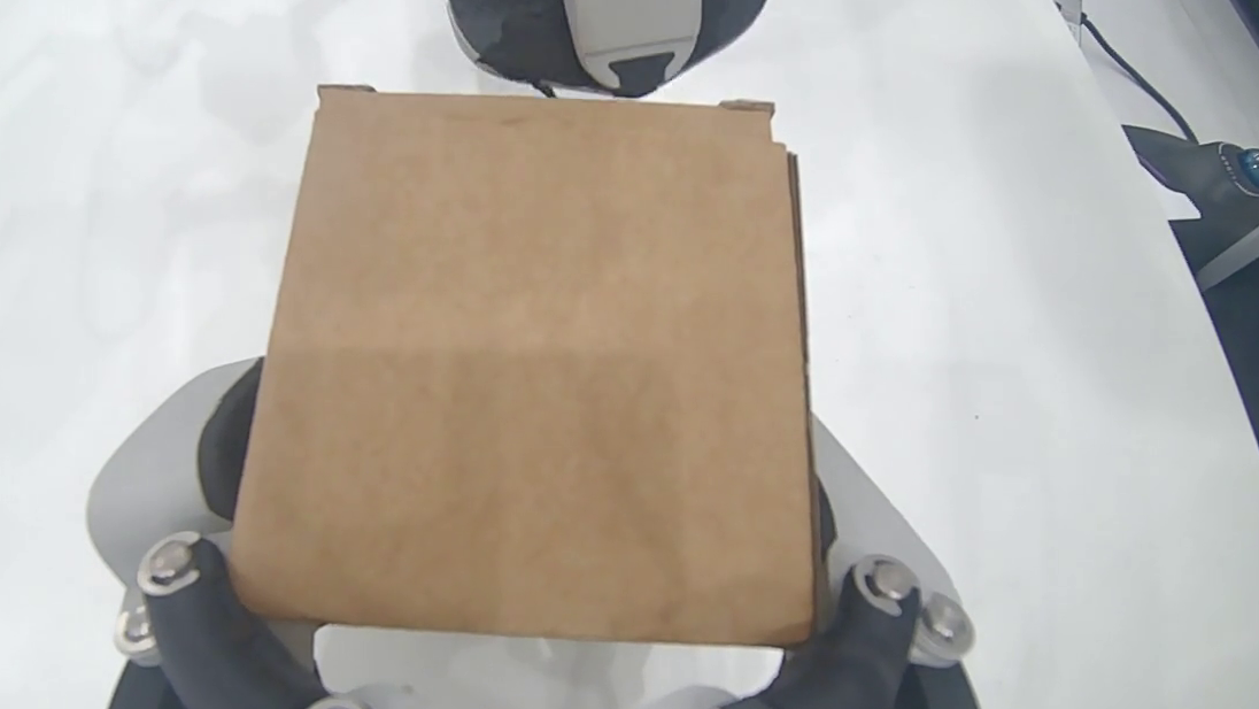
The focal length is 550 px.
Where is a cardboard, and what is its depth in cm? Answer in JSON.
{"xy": [537, 405], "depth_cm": 8.1}
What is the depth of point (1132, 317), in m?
0.188
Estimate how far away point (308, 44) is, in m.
0.191
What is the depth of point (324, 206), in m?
0.088
